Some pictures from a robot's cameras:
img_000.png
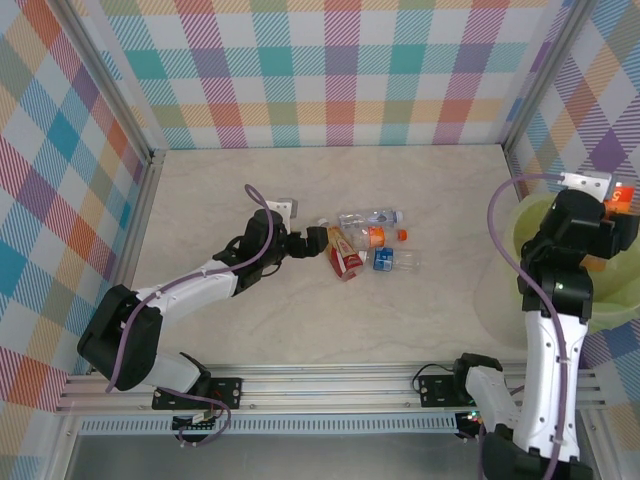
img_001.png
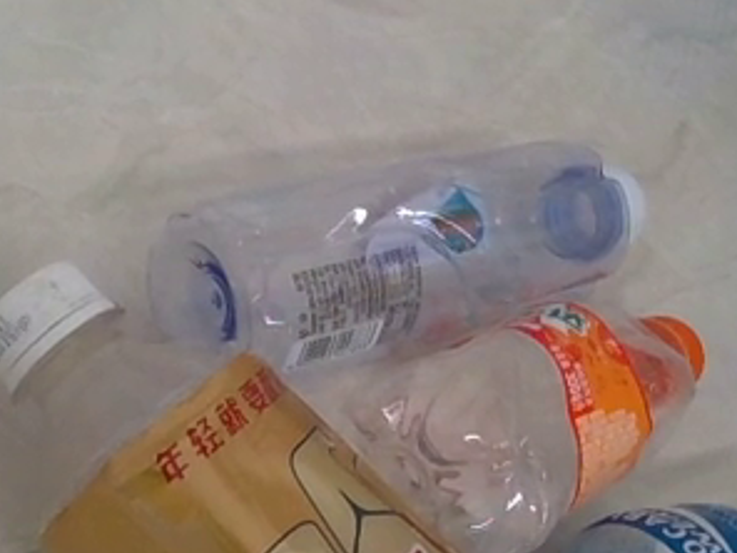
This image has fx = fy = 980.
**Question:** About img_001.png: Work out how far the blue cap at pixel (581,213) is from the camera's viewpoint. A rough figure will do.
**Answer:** 13in

